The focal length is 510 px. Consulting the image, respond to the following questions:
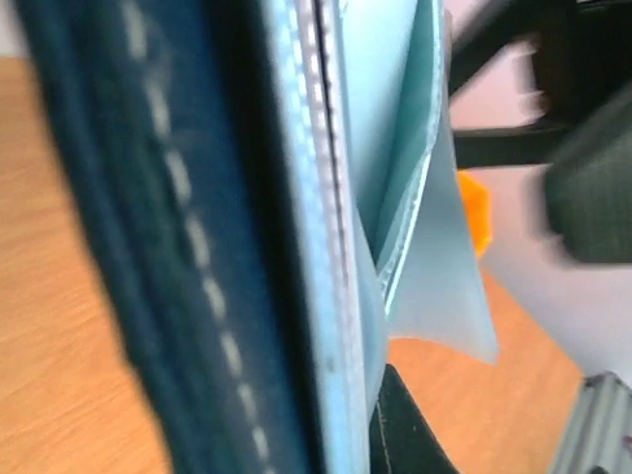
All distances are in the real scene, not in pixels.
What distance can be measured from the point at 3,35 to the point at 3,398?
38.7 centimetres

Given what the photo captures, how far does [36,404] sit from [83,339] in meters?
0.056

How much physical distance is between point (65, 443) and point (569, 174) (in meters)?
0.365

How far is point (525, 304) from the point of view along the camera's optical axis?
80.1cm

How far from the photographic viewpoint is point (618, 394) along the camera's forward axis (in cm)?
73.2

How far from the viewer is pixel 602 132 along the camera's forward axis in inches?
2.81

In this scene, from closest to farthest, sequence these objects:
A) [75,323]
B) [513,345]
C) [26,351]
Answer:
[26,351]
[75,323]
[513,345]

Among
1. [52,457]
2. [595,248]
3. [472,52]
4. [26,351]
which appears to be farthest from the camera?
[26,351]

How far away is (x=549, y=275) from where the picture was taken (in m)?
0.768

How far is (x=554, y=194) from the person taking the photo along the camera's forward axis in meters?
0.072

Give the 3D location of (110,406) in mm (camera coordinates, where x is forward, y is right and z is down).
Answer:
(369, -146, 120)

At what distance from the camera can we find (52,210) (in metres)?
0.449

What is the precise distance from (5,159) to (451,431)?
0.499 metres

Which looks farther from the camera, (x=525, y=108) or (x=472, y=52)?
(x=525, y=108)

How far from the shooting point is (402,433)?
6.7cm

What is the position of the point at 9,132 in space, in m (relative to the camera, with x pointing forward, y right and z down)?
(0.480, -0.288, -0.099)

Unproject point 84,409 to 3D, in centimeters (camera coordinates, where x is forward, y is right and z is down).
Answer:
(35.9, -15.9, 11.9)

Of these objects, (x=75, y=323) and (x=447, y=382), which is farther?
(x=447, y=382)

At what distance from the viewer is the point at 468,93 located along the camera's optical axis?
2.513 feet

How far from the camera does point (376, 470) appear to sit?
0.205ft

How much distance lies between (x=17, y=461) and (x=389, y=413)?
334 mm

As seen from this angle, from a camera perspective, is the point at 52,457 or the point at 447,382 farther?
the point at 447,382
